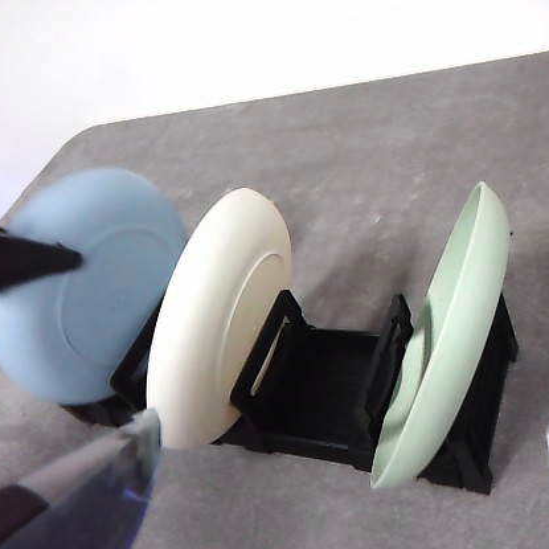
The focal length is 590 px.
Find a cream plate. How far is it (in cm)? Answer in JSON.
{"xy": [214, 318], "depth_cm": 35.1}
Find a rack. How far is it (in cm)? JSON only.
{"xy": [320, 384], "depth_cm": 50.1}
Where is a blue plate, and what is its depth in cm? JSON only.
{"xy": [85, 285], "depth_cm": 43.2}
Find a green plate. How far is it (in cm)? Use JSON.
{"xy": [447, 344], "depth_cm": 27.1}
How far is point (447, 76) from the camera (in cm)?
73.5
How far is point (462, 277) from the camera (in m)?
0.282
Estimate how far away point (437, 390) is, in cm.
27.3
